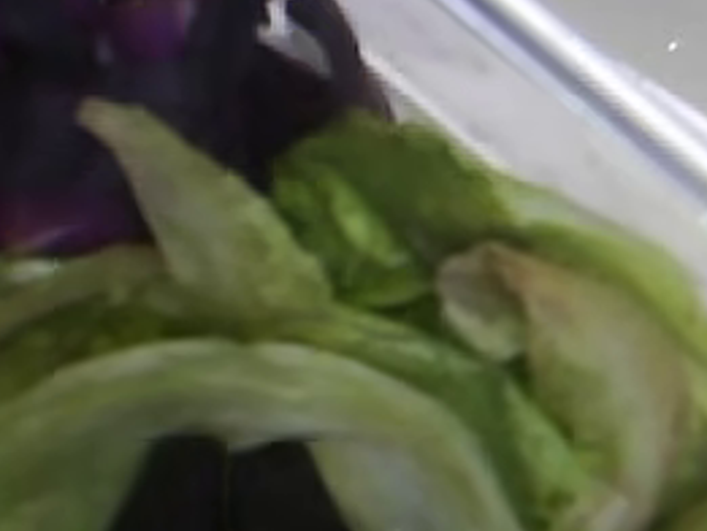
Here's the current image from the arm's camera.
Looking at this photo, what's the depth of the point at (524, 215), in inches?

Around 4.1 inches.

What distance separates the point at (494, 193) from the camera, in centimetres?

Around 10.4 centimetres.

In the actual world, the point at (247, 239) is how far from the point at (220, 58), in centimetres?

Around 1.9 centimetres.

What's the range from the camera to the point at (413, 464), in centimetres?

Around 11.0 centimetres.

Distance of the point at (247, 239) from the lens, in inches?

Around 4.2 inches.

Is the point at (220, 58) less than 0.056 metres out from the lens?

No.

